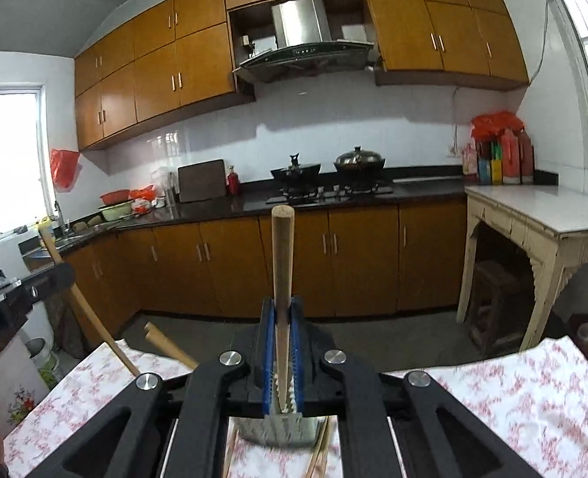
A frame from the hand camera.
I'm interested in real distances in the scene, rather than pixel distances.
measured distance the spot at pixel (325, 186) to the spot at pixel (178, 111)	1.16 metres.
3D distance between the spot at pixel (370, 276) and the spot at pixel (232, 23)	1.86 metres.
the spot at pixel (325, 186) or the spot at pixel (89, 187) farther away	The spot at pixel (89, 187).
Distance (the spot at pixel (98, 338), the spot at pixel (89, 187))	1.41 metres.
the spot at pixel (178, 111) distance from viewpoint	1.64 metres.
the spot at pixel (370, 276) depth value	1.49 metres.
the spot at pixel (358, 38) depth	1.54 metres.
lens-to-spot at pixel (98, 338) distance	1.42 metres.
